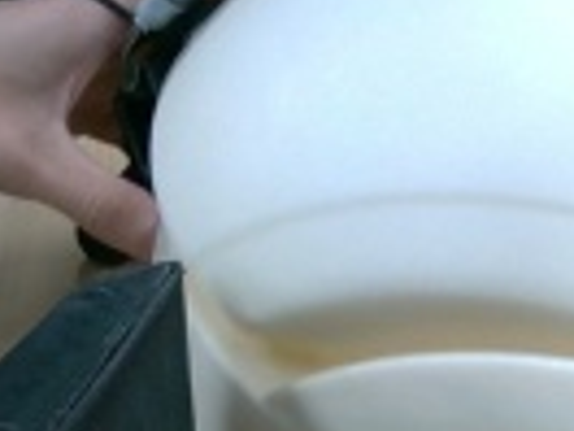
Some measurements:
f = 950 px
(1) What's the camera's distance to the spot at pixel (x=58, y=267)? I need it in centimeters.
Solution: approx. 39.6 centimeters
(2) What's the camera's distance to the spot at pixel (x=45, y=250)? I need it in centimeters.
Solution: approx. 40.4 centimeters
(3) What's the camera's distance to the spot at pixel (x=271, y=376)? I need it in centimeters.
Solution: approx. 10.0 centimeters
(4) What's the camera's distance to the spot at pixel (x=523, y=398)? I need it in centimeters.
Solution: approx. 9.2 centimeters
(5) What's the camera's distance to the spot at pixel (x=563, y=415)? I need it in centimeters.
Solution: approx. 8.8 centimeters
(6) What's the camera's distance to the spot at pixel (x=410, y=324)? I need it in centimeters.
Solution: approx. 10.3 centimeters
